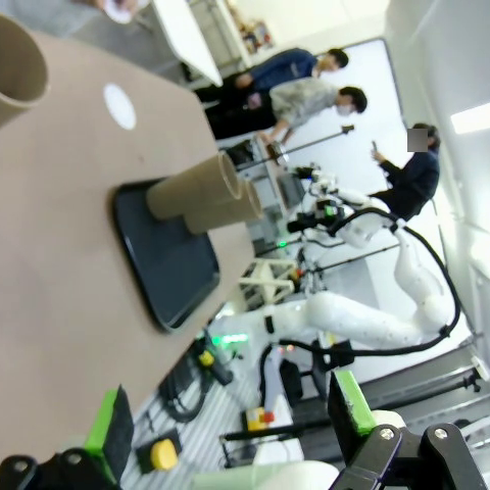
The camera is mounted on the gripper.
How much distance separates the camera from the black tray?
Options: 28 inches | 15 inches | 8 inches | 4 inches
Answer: 28 inches
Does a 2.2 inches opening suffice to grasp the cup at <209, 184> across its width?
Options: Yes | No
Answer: No
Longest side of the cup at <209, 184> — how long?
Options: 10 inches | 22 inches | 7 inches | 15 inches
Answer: 7 inches
